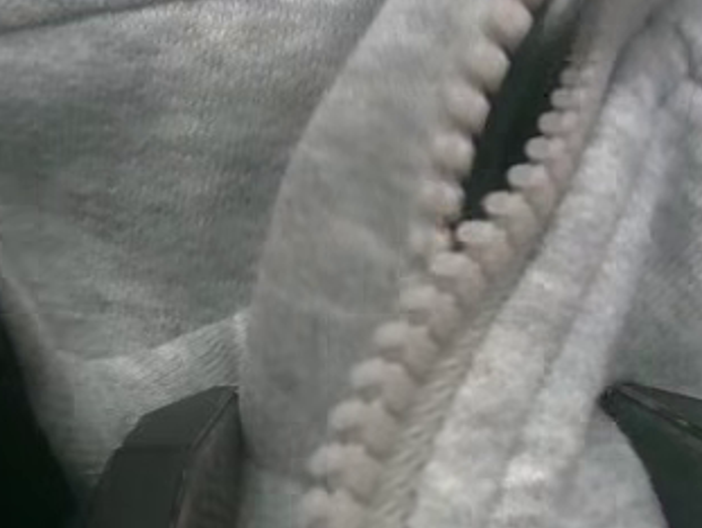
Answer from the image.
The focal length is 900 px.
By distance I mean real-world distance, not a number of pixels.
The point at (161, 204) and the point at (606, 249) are 4.6 centimetres apart.
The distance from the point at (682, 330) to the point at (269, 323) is 4.3 centimetres.
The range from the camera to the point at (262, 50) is 9.1 centimetres.
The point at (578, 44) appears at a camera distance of 8.6 centimetres.
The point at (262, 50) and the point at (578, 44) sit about 3.1 centimetres from each other.
